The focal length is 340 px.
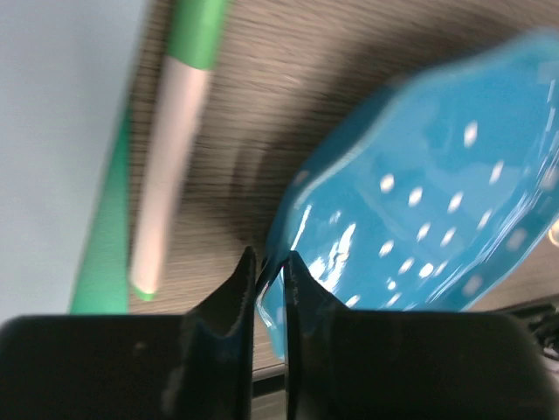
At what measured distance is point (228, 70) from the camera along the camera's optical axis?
10.5 centimetres

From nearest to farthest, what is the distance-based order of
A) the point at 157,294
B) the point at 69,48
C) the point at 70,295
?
the point at 69,48 < the point at 70,295 < the point at 157,294

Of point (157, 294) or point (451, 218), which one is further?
point (451, 218)

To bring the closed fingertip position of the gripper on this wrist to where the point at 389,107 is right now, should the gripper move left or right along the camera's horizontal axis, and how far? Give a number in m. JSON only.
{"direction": "right", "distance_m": 0.043}

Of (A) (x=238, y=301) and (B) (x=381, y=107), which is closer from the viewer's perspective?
(A) (x=238, y=301)

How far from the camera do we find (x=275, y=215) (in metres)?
0.14

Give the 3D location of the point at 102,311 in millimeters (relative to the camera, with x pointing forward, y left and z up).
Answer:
(140, 73, -41)

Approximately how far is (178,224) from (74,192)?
0.04m

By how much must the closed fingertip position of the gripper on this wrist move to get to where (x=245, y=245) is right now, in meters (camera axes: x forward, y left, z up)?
(0.005, 0.012, 0.003)

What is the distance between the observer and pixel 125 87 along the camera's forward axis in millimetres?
85

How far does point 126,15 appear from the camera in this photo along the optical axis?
0.249ft

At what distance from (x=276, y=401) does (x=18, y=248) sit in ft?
0.75

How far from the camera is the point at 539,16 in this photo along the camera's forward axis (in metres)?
0.14

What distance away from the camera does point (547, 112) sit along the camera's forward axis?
0.17 meters

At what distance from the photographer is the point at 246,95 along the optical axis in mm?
113

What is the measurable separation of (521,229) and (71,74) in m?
0.25

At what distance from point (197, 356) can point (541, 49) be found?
0.571 ft

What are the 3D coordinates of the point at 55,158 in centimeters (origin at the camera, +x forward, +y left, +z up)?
(9.0, 6.0, 1.4)

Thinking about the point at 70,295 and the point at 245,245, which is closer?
the point at 70,295

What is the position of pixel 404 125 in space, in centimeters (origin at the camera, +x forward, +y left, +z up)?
(14.0, -5.1, 3.5)

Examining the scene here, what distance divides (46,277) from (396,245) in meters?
0.16

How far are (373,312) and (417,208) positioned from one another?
154 millimetres

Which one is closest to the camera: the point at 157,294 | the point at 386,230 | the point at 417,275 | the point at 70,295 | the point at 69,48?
the point at 69,48

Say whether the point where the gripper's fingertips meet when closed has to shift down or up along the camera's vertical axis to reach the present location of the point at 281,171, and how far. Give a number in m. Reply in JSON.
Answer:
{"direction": "up", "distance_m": 0.034}

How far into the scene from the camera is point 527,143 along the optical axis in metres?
0.18

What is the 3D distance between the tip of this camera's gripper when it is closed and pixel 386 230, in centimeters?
6.5

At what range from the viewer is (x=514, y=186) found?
196 millimetres
